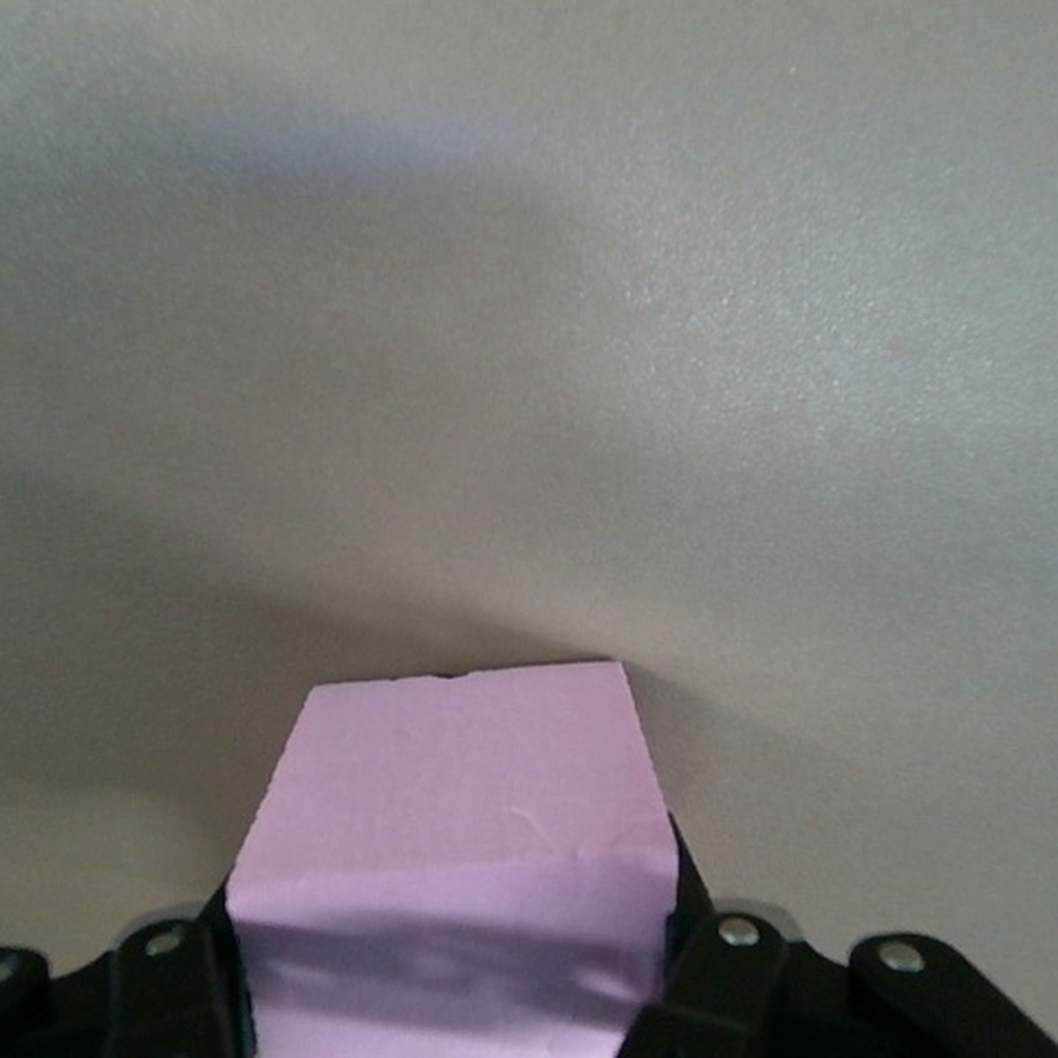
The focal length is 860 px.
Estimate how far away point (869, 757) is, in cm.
17.8
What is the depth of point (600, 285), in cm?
14.7
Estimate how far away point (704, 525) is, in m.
0.161
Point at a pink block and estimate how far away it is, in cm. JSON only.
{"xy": [452, 882], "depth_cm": 11.1}
